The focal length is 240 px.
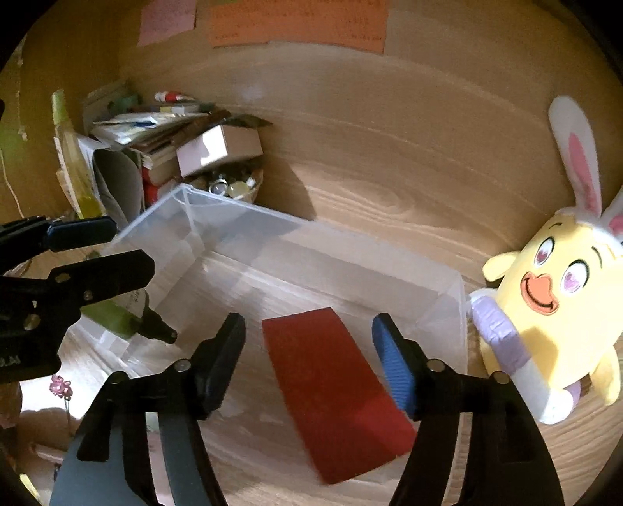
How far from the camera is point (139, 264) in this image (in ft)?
0.306

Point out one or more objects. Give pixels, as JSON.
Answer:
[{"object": "clear bin", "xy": [241, 205]}]

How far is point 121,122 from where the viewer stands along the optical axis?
18.6 centimetres

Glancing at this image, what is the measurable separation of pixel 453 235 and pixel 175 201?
0.289m

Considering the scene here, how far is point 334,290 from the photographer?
21.4 centimetres

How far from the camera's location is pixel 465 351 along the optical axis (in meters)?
0.113

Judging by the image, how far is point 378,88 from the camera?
17.4cm

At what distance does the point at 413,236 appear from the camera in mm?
259

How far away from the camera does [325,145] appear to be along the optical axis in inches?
9.27

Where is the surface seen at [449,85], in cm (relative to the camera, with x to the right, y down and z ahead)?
(12.4, -15.1, 14.2)

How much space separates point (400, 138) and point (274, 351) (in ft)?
0.703

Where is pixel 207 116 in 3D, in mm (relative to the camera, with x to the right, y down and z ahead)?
(-103, -148, 202)

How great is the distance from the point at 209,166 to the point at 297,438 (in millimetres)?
258

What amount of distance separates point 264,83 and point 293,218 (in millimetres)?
168

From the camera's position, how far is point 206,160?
213 mm

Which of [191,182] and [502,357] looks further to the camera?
[191,182]

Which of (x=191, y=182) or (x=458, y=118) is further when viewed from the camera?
(x=191, y=182)

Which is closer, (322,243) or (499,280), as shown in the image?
(322,243)
